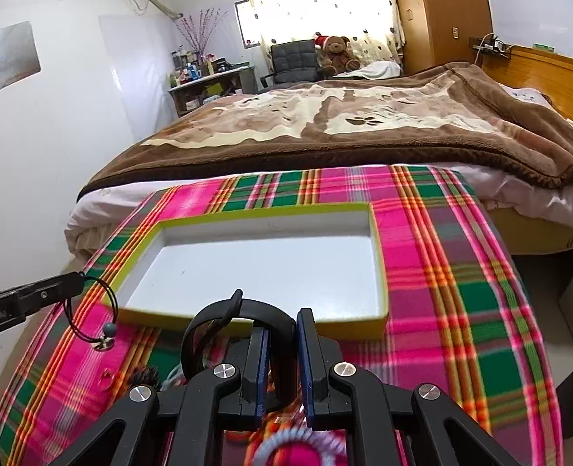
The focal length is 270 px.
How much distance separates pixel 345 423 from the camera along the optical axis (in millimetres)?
60

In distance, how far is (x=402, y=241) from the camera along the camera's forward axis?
0.917 feet

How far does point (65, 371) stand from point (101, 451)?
0.28m

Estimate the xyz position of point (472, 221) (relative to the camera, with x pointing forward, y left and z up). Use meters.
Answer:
(0.279, -0.226, 0.018)

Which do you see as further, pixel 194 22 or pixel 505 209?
pixel 194 22

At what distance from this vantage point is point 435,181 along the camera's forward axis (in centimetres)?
35.9

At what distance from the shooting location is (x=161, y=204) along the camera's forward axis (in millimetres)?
466

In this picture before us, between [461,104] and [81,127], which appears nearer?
[461,104]

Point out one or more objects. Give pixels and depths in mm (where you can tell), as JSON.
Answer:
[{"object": "lilac coil hair tie", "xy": [293, 462]}, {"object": "plaid cloth", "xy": [452, 288], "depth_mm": 217}, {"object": "black headband", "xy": [238, 312], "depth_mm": 107}]

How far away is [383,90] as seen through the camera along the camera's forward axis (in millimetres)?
1307

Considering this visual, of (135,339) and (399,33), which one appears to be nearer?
(135,339)

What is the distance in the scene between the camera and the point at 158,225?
34.9 centimetres

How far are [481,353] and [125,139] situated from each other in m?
2.17

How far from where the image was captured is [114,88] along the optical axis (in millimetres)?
1502

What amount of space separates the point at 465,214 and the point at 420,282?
0.442 ft

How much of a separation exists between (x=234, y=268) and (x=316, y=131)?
60.4 centimetres

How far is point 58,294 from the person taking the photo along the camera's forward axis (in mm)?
142

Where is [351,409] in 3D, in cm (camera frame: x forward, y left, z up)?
(6.0, -1.8, -4.6)
